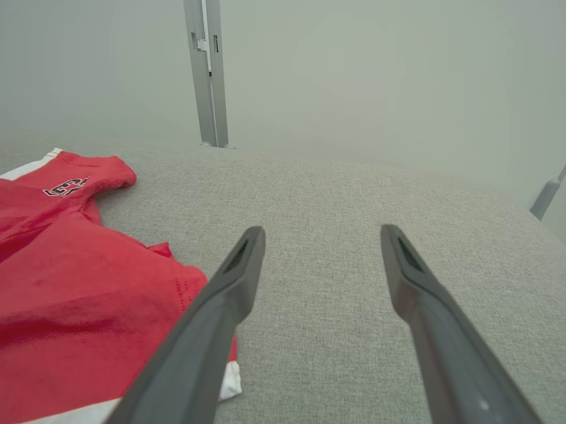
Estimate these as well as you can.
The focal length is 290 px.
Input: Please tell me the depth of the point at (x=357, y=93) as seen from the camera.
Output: 710 millimeters
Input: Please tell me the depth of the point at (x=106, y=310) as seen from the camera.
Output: 185 millimeters
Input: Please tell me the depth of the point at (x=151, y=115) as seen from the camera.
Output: 812 millimeters
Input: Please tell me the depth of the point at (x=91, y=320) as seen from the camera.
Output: 184 millimeters
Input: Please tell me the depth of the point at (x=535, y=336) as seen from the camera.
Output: 206 millimeters
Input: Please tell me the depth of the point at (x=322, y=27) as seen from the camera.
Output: 642 millimeters
